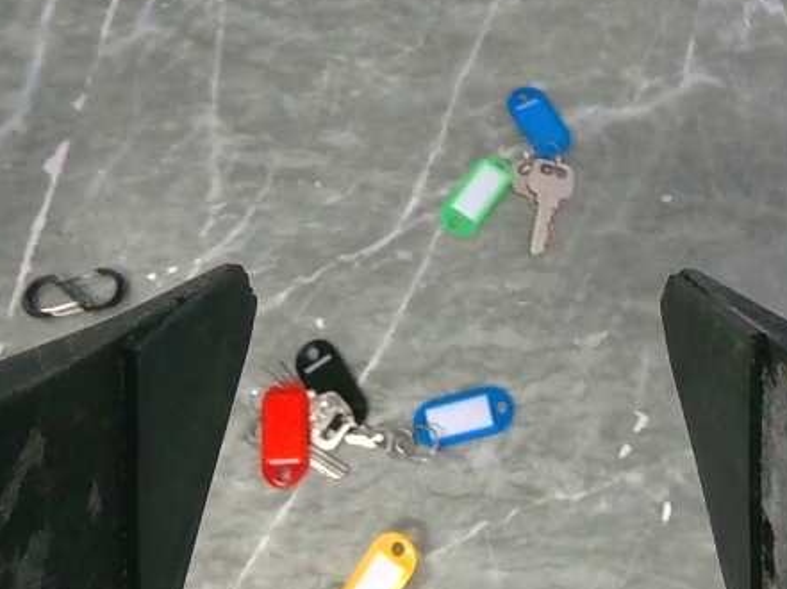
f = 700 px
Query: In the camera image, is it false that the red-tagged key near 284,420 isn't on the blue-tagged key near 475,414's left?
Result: yes
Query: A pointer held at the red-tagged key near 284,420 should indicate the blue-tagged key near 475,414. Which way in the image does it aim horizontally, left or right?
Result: right
